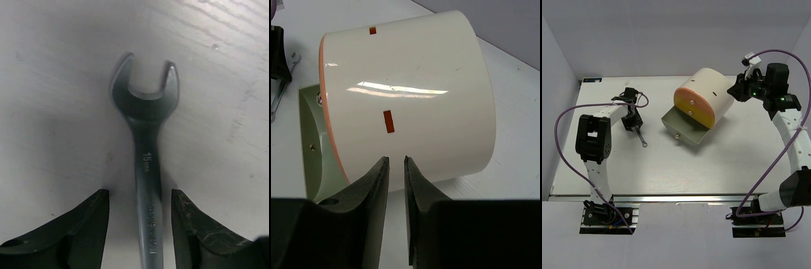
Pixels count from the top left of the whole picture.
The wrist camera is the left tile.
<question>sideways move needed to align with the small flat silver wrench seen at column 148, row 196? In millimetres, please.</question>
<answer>right by 5</answer>
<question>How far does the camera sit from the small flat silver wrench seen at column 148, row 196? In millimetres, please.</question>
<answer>146</answer>
